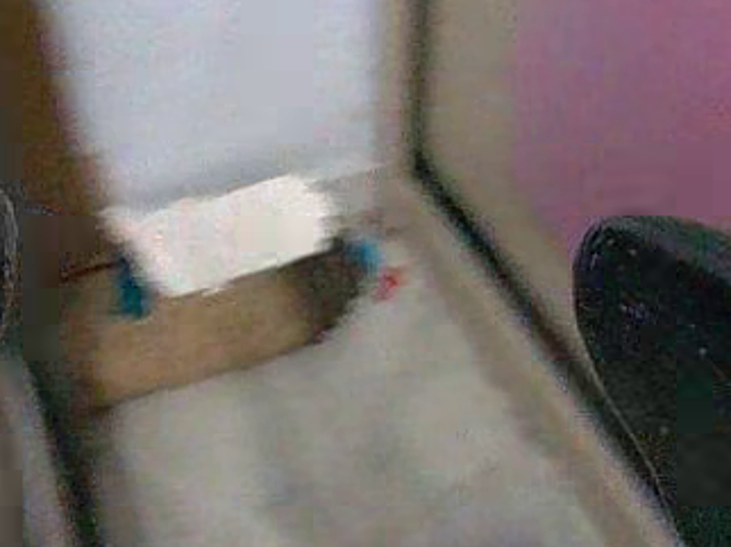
Question: Please tell me the depth of the low brown box at [200, 334] as seen from the camera.
Answer: About 1.036 meters.

Question: What's the distance from my viewpoint to the point at [323, 312]?
Answer: About 1.106 meters.

Question: What's the distance from my viewpoint to the point at [575, 464]?
Answer: About 0.986 meters.

Question: what depth is the point at [441, 189] at
Answer: About 1.132 meters.

Question: Distance of the point at [475, 305] from the lens?
Answer: About 1.094 meters.

Question: So how far away from us is the point at [287, 259] in this picture?
Answer: About 1.075 meters.

Question: camera to the point at [339, 505] distance pls
Answer: About 0.974 meters.

